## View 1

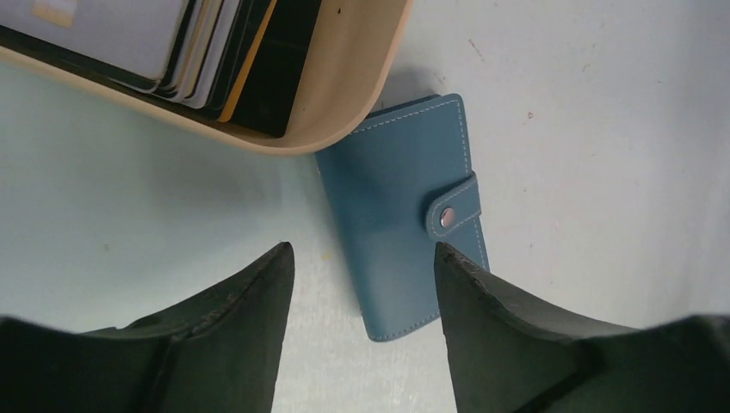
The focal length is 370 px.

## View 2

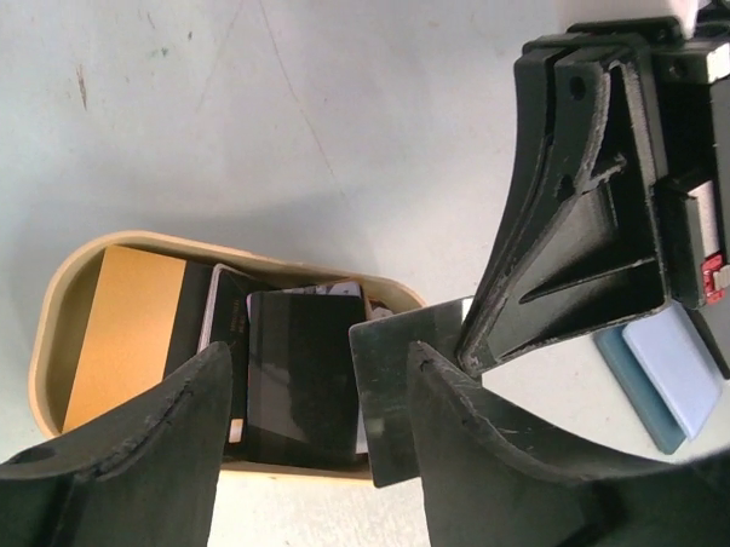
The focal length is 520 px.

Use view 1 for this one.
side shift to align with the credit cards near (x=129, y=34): Left 6.6 cm.
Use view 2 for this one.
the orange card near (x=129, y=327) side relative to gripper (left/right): Left.
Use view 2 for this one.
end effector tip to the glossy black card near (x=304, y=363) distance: 10.1 cm.
